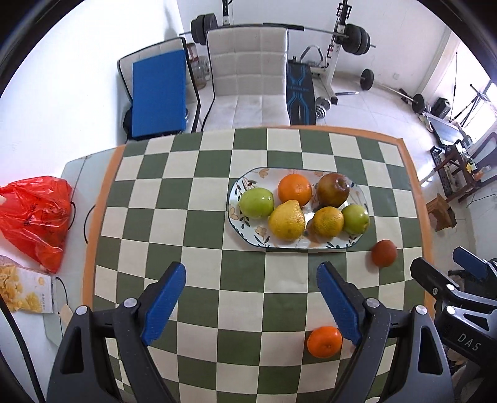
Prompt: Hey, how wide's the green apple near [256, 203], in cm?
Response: 5.9 centimetres or so.

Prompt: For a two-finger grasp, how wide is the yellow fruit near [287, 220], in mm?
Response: 59 millimetres

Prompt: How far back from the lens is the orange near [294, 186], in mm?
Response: The depth is 325 millimetres.

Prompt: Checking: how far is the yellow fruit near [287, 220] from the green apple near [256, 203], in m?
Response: They're about 0.060 metres apart.

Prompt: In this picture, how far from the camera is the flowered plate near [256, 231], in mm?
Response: Roughly 347 millimetres.

